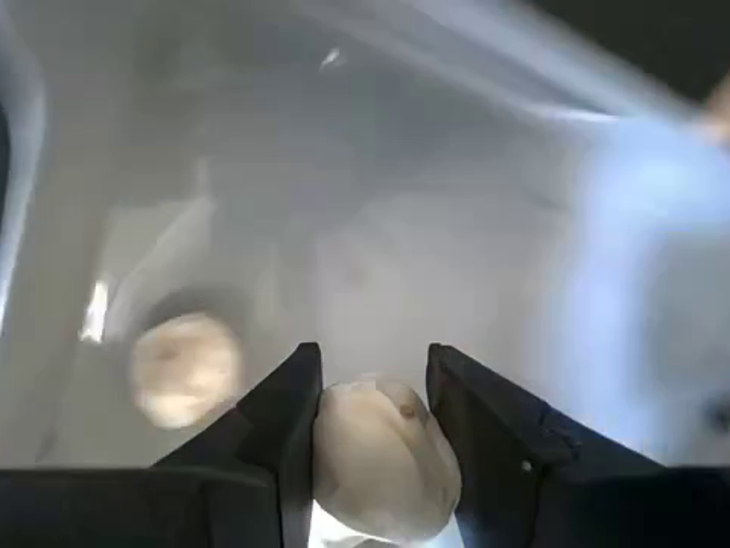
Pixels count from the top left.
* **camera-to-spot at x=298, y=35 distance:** 0.144 m.
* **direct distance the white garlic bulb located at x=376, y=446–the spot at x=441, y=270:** 0.114 m.
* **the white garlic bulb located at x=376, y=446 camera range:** 0.082 m.
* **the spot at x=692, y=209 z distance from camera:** 0.198 m.
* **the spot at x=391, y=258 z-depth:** 0.182 m.
